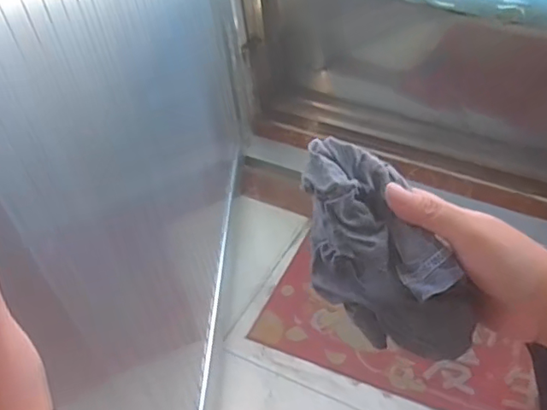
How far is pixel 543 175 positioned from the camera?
1212 mm

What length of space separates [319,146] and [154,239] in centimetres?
36.2

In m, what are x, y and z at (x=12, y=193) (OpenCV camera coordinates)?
(-0.172, -0.008, 0.378)

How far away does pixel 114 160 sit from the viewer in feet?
1.846

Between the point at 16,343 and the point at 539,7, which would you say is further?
the point at 539,7

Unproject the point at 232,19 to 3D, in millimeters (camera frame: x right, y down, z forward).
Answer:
(-84, -382, 1146)

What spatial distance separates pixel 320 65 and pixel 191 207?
2.487 feet

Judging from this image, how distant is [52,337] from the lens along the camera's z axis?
40.8 cm

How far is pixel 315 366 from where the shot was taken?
0.960m

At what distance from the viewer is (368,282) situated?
358 millimetres

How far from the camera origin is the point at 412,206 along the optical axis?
334 millimetres

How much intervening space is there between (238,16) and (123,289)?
2.732 feet

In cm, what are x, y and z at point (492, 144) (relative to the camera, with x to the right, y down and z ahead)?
(51.6, -14.2, 127.6)

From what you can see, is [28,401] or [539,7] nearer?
[28,401]

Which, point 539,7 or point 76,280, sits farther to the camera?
point 539,7

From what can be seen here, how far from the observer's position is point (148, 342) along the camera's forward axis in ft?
2.055

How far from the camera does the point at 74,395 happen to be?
434mm

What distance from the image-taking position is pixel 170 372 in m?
0.701

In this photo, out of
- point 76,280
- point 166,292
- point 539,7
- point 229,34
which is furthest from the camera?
point 229,34

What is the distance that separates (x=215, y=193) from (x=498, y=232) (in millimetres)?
758

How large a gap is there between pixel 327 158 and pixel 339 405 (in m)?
0.655

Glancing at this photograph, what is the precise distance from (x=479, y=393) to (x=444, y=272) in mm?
656

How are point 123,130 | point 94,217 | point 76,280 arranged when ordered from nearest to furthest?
1. point 76,280
2. point 94,217
3. point 123,130
